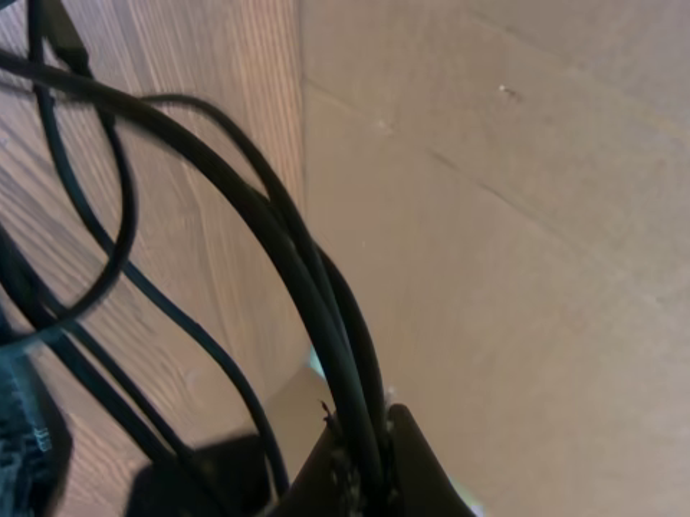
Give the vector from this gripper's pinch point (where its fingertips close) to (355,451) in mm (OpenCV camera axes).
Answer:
(-5, -4, -23)

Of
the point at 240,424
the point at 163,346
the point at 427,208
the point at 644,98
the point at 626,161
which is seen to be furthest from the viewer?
the point at 240,424

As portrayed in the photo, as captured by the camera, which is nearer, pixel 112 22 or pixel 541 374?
pixel 112 22

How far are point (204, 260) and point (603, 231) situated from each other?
0.434m

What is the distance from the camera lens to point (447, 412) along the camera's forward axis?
0.774 meters

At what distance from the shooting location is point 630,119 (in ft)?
0.995

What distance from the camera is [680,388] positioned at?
0.408 m

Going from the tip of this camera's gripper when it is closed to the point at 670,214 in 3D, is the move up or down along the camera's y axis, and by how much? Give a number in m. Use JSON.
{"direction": "up", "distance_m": 0.066}

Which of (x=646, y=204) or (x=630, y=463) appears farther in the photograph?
(x=630, y=463)

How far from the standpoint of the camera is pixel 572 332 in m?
0.461

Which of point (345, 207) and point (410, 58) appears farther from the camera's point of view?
point (345, 207)

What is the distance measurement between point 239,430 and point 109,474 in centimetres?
32.2

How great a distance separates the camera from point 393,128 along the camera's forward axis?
1.531ft

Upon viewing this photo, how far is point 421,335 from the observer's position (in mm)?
679

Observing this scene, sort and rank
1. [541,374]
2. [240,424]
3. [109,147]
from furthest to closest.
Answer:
1. [240,424]
2. [541,374]
3. [109,147]

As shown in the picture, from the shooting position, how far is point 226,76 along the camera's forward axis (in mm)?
436

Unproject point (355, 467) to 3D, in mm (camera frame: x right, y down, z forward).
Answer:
(2, 31, 69)

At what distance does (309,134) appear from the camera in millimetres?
569

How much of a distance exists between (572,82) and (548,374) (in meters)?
0.345

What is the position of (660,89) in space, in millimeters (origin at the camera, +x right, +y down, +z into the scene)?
(200, -107, 280)

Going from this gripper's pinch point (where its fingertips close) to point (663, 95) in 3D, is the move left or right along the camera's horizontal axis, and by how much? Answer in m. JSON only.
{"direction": "right", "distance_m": 0.196}

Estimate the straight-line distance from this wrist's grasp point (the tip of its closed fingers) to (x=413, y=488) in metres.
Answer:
0.036

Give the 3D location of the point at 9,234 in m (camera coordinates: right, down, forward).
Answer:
(-0.253, -0.018, 0.372)

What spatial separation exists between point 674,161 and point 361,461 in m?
0.332

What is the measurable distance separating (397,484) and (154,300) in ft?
1.748

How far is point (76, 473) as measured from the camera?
636 millimetres

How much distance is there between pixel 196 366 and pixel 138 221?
12.28 inches
